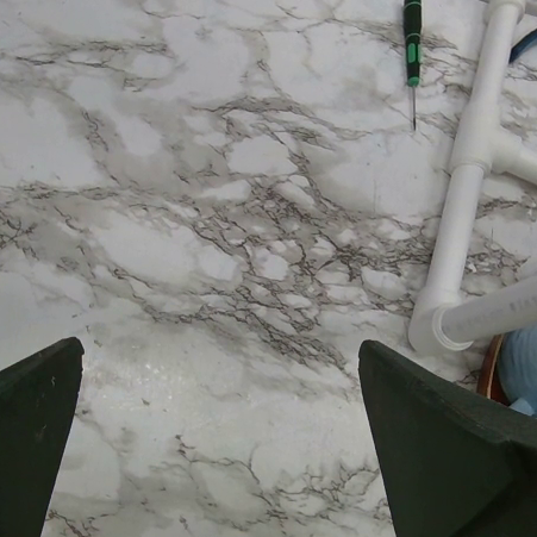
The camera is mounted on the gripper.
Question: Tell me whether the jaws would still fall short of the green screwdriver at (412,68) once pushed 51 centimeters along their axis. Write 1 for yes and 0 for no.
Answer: 0

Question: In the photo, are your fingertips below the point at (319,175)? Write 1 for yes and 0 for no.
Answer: 1.

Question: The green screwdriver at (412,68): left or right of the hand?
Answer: From what I can see, right.

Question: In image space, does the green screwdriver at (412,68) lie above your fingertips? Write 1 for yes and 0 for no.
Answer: 1.

